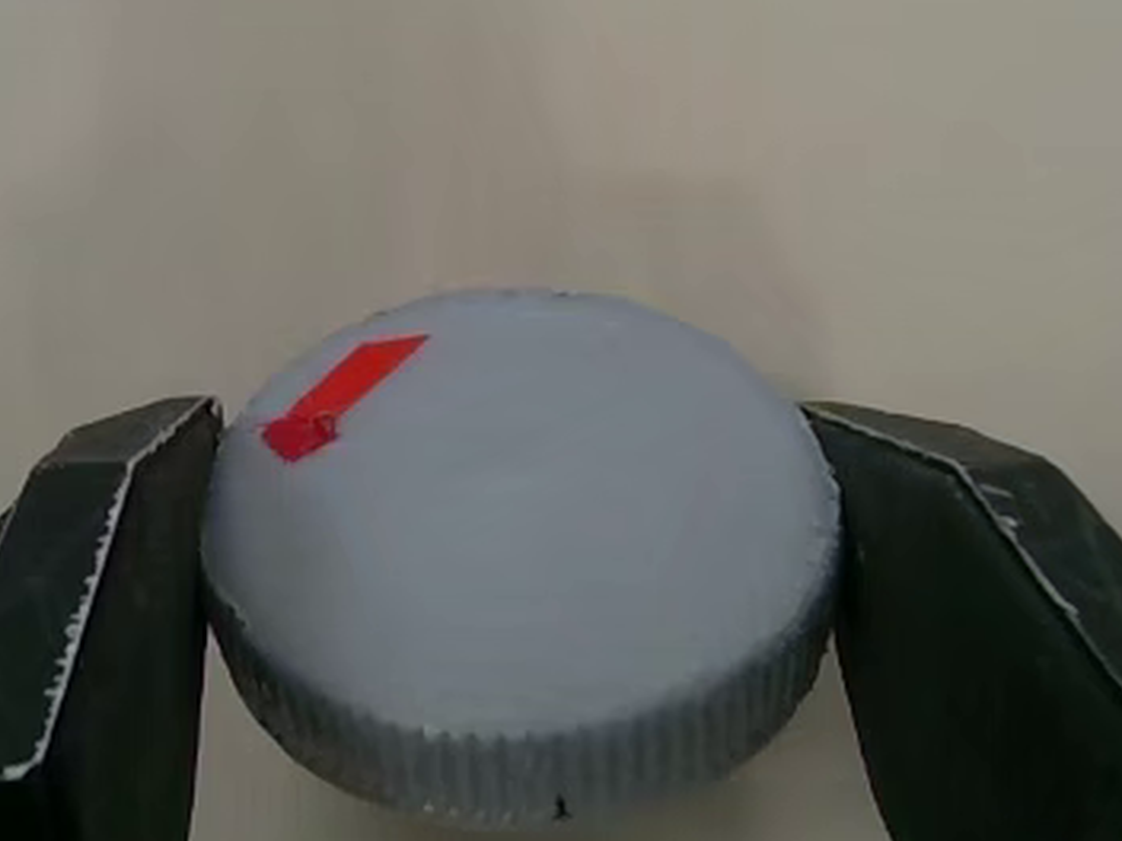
- What's the actual width across the lid located at column 517, row 549, in inches?
- 1.7 in
- What distance separates the lid located at column 517, row 549 from the camera, in inches?
- 3.3 in
